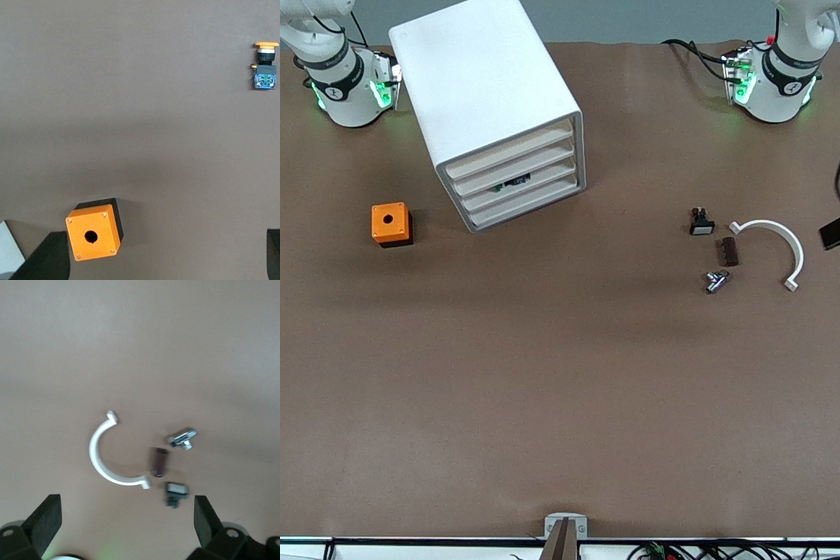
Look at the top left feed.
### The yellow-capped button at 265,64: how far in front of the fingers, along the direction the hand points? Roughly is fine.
400 millimetres.

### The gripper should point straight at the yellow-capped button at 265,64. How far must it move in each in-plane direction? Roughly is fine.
Right: 139 millimetres; up: 94 millimetres.

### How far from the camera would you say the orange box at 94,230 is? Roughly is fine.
548 millimetres.

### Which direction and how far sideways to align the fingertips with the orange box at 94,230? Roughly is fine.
Left: 142 millimetres.

